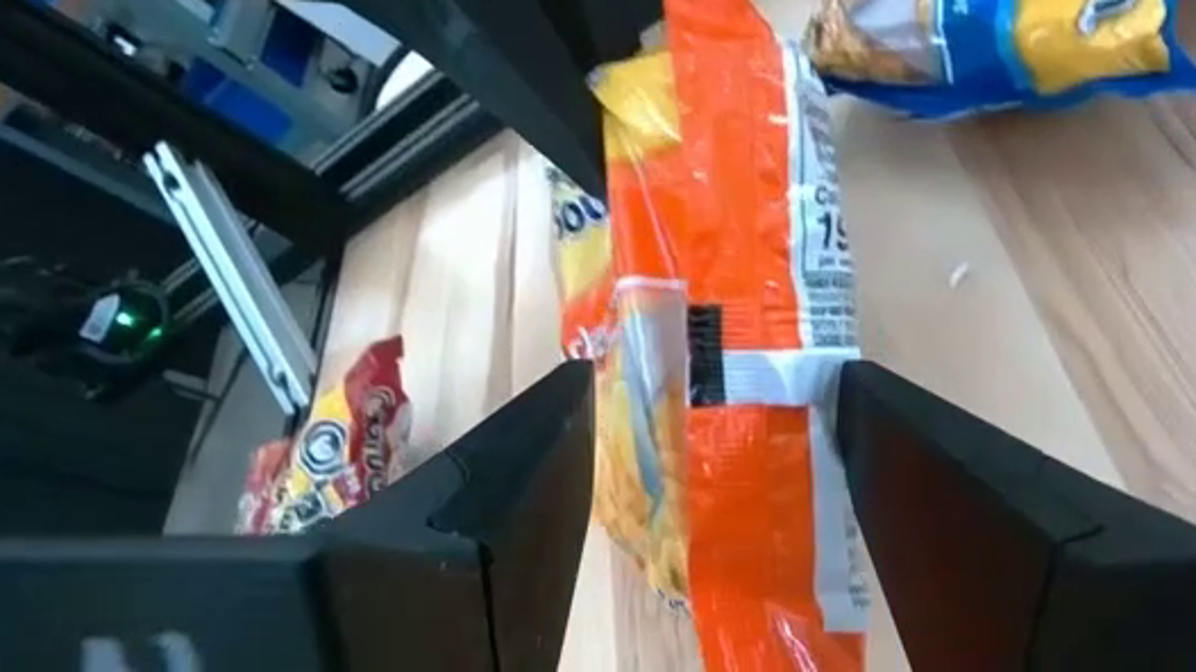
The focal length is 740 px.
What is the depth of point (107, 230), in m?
1.874
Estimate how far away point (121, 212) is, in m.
1.928
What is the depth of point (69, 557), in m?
0.034
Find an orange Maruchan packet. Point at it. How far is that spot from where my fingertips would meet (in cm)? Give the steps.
Where the fingertips would meet: pixel (726, 392), depth ≈ 10.9 cm
Orange Maruchan packet: pixel (740, 187), depth ≈ 11.1 cm
Ahead = object depth - fingertip depth = 11.1 - 10.9 = 0.2 cm
Right of the fingertips ≈ 0.2 cm
Down from the fingertips ≈ -3.1 cm
Straight-line distance = √(ahead² + right² + down²) = √(0.2² + 0.2² + (-3.1)²) = 3.1 cm
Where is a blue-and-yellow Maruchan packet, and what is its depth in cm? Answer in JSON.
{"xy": [997, 10], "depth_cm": 17.5}
